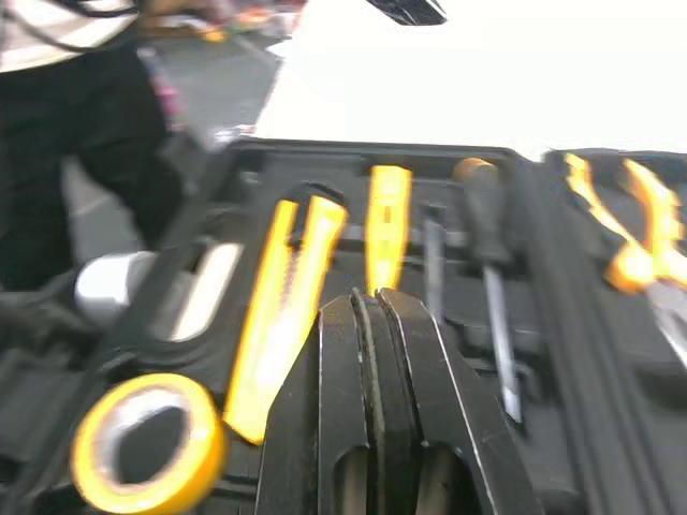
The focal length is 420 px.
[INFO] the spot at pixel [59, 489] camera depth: 136 millimetres
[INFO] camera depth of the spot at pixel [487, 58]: 397 millimetres
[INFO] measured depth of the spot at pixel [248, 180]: 250 millimetres
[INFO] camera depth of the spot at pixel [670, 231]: 196 millimetres
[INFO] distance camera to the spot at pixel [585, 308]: 171 millimetres
